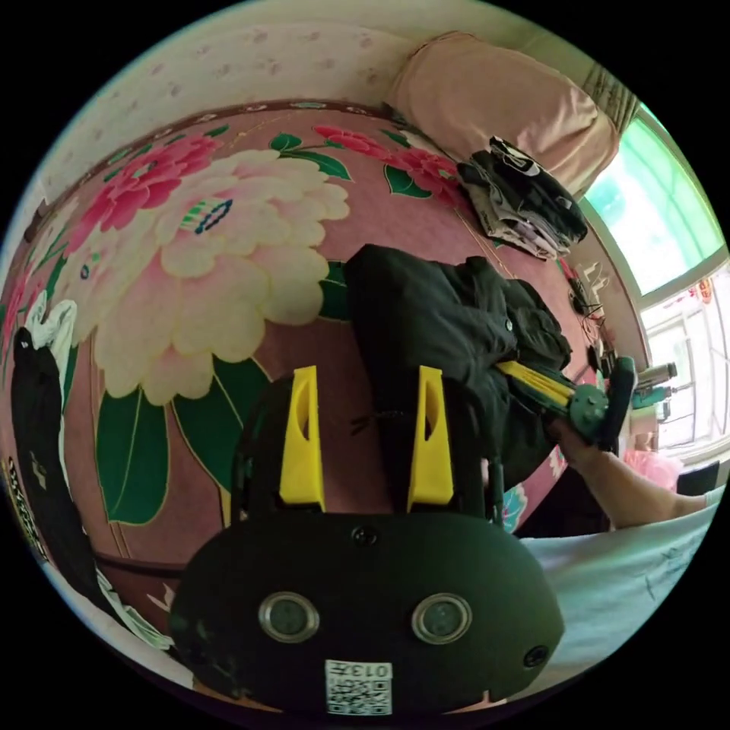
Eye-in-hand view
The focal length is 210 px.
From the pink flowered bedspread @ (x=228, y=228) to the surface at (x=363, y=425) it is 38.0 centimetres.
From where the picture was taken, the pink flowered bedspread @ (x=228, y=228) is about 26.6 centimetres away.
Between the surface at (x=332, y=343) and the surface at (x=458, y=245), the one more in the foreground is the surface at (x=332, y=343).
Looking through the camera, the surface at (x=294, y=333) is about 25.3 centimetres away.
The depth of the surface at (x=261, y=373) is 22.9 centimetres.
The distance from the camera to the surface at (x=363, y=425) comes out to 24.5 centimetres.
